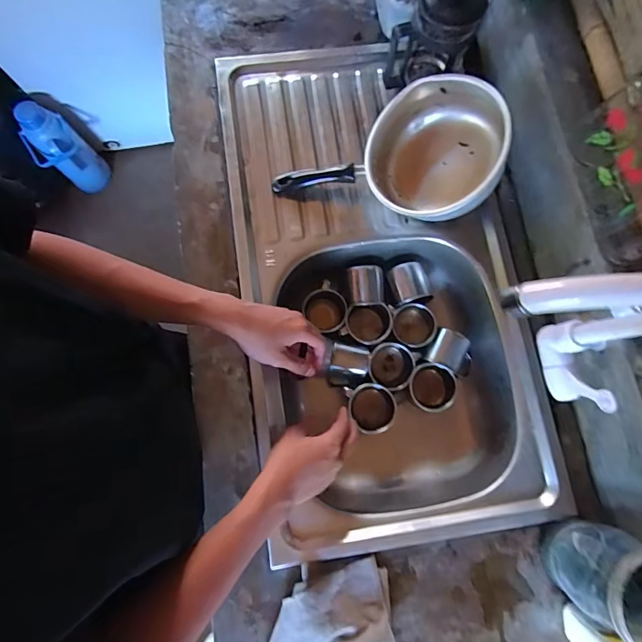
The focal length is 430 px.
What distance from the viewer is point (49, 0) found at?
102.7 cm

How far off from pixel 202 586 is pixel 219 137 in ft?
1.976

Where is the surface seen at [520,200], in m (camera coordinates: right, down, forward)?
(0.303, -0.185, 0.640)

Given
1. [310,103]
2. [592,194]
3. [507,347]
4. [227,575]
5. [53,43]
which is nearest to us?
[227,575]

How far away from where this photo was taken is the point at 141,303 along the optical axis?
0.459 metres

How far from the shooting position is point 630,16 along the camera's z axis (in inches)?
20.49

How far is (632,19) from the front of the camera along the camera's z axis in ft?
1.706

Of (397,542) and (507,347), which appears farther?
(507,347)

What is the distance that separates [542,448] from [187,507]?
1.477 ft

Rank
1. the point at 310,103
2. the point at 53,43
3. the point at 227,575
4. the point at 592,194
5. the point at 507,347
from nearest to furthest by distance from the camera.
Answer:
the point at 227,575 → the point at 592,194 → the point at 507,347 → the point at 310,103 → the point at 53,43

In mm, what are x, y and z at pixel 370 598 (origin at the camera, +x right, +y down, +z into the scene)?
(61, 341, 533)

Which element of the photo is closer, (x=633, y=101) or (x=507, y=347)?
(x=633, y=101)

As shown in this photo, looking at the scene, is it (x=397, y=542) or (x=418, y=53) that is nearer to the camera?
(x=397, y=542)

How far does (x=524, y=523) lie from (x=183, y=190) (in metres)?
0.667

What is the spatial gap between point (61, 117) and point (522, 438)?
1.603 meters

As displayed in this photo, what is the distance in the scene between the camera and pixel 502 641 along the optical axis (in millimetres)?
538

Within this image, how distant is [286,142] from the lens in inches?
25.96

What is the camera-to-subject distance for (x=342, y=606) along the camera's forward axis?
1.710 ft

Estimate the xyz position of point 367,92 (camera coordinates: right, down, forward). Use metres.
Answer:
(0.078, -0.388, 0.706)

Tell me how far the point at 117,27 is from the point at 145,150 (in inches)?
21.91

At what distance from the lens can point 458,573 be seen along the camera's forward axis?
550 mm

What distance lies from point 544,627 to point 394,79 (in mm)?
793

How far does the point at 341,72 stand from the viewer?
69.5cm
